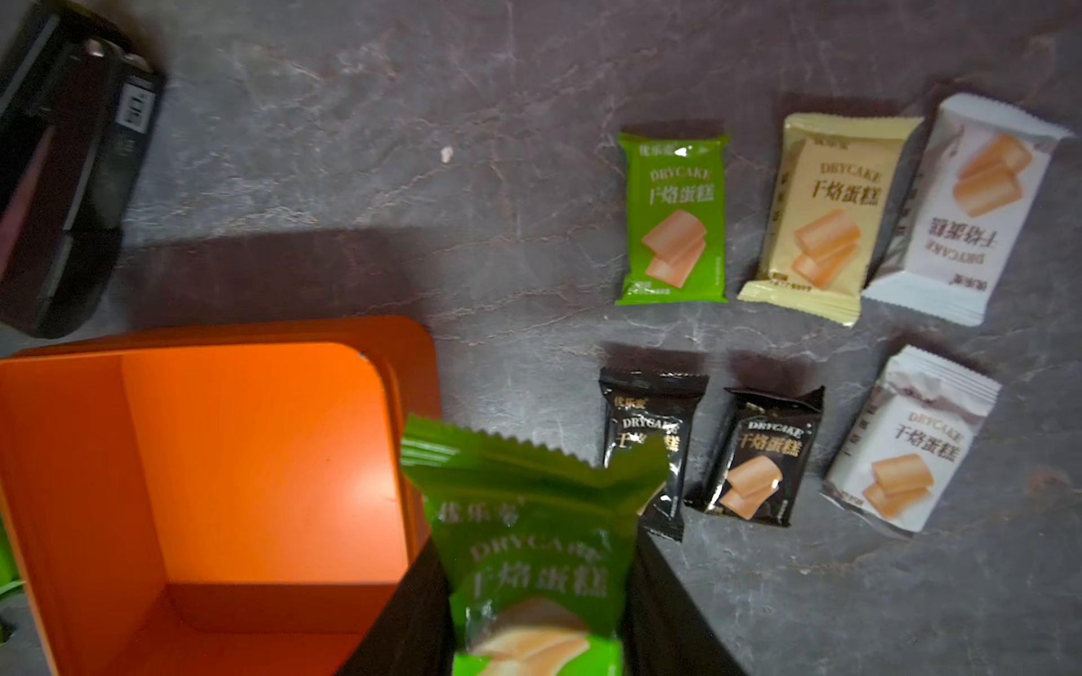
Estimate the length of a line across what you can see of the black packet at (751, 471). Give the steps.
Actual span ~ 6.2 cm
Edge pixels: (738, 516), (775, 394)
Span in pixels = sqrt((775 - 738)**2 + (516 - 394)**2) = 127 px
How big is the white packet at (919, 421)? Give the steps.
Actual span ~ 8.2 cm
Edge pixels: (867, 519), (951, 362)
Span in pixels = sqrt((951 - 867)**2 + (519 - 362)**2) = 178 px
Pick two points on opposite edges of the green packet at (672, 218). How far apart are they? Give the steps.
Actual span ~ 4.4 cm
Edge pixels: (627, 218), (724, 219)
Span in pixels = sqrt((724 - 627)**2 + (219 - 218)**2) = 97 px
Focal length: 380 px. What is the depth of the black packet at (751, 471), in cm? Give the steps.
Distance = focal length * actual span / span in pixels = 380 * 6.2 / 127 = 18.6 cm
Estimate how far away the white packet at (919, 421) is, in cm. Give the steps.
Distance = focal length * actual span / span in pixels = 380 * 8.2 / 178 = 17.5 cm
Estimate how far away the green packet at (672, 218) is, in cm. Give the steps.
Distance = focal length * actual span / span in pixels = 380 * 4.4 / 97 = 17.2 cm
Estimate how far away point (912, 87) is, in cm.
17.4
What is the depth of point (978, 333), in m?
0.190
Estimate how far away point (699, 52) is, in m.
0.177
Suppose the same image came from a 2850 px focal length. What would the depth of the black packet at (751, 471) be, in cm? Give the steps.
Distance = focal length * actual span / span in pixels = 2850 * 6.2 / 127 = 139.1 cm
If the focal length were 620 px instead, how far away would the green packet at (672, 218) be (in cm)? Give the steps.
Distance = focal length * actual span / span in pixels = 620 * 4.4 / 97 = 28.1 cm
